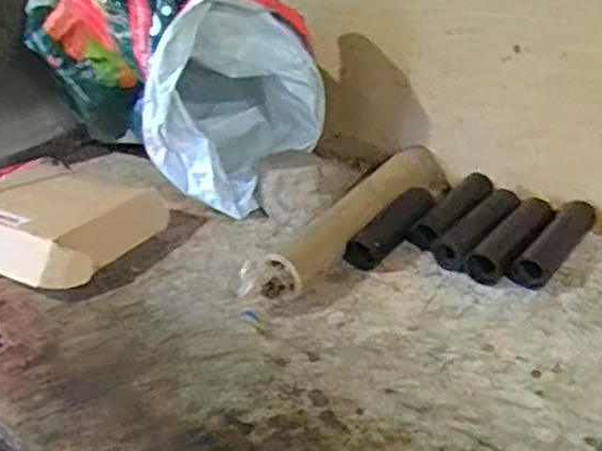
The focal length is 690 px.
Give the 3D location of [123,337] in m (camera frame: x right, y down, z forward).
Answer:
(-0.239, 0.152, 0.955)

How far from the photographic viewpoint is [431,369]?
838mm

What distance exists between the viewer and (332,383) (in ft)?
2.71

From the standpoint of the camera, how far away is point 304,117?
1258 millimetres

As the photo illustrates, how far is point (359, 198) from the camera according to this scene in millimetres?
1130

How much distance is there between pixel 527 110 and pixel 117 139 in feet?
2.77

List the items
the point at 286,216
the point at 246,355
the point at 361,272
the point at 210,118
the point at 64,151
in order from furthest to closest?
the point at 64,151, the point at 210,118, the point at 286,216, the point at 361,272, the point at 246,355

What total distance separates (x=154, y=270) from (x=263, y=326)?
24.5 cm

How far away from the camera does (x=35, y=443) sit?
821 mm

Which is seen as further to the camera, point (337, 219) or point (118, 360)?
point (337, 219)

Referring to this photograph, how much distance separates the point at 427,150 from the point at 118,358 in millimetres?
635

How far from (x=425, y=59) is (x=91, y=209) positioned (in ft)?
1.93

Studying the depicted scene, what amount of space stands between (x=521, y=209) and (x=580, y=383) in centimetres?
34.6

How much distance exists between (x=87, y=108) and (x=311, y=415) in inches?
31.67

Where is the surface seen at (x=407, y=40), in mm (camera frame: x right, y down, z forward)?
(178, -310, 1154)

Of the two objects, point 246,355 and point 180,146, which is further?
point 180,146

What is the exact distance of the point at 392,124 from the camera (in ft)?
4.28

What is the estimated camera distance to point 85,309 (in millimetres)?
1027

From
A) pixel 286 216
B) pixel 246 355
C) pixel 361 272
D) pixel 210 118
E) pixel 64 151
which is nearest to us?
pixel 246 355

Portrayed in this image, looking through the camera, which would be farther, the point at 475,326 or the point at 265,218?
the point at 265,218

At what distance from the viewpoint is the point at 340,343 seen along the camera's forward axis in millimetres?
902

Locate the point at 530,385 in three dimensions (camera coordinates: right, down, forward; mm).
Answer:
(266, 185, 783)

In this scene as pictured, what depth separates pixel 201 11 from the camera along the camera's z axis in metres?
1.00
